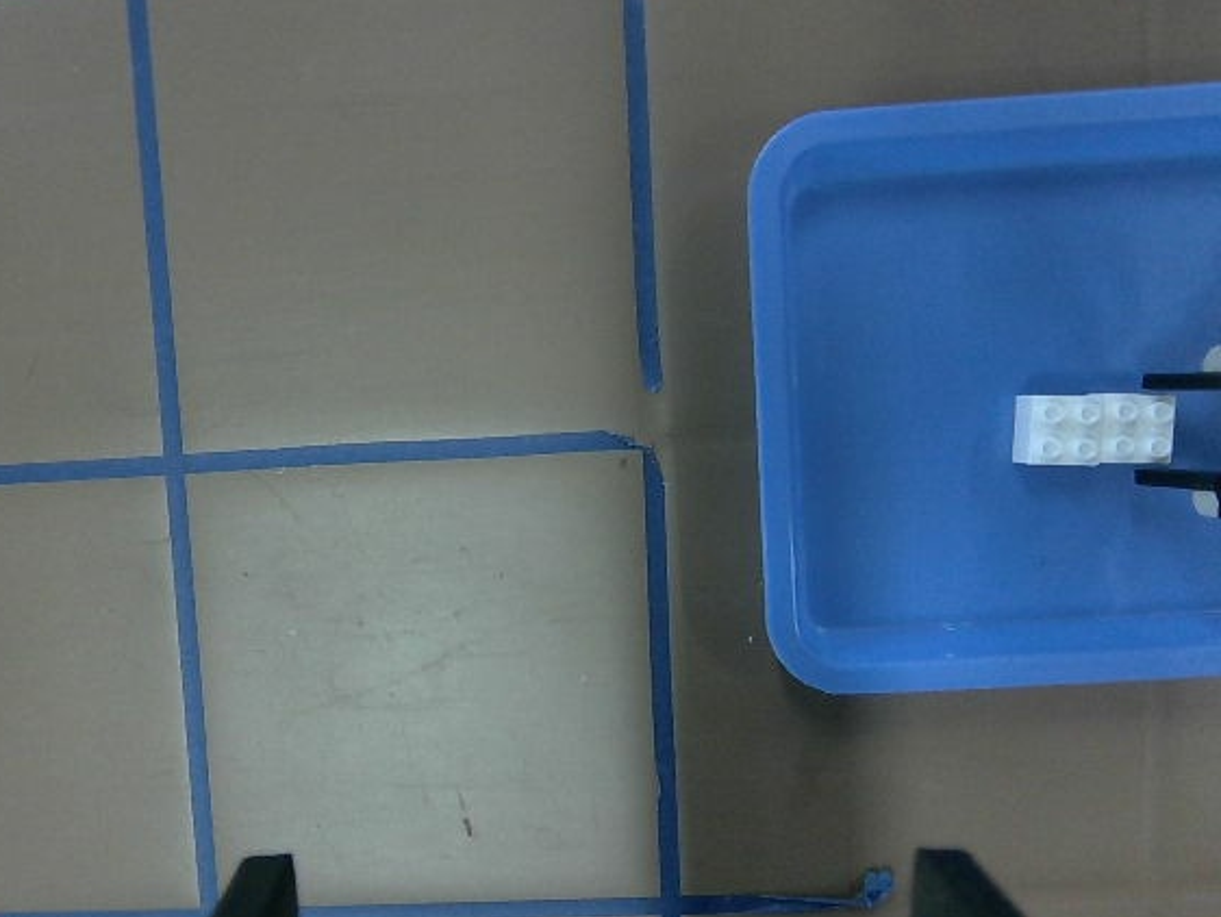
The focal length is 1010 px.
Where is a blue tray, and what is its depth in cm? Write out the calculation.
Position in the image: (963, 257)
Opposite edges: (982, 101), (1007, 685)
Apparent size = √((1007 - 982)² + (685 - 101)²) = 585 px
Physical size ≈ 26.5 cm
Depth = focal length × physical size / apparent size = 1010 × 26.5 / 585 = 45.8 cm
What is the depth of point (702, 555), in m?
0.50
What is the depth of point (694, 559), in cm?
50.4
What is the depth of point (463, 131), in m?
0.49
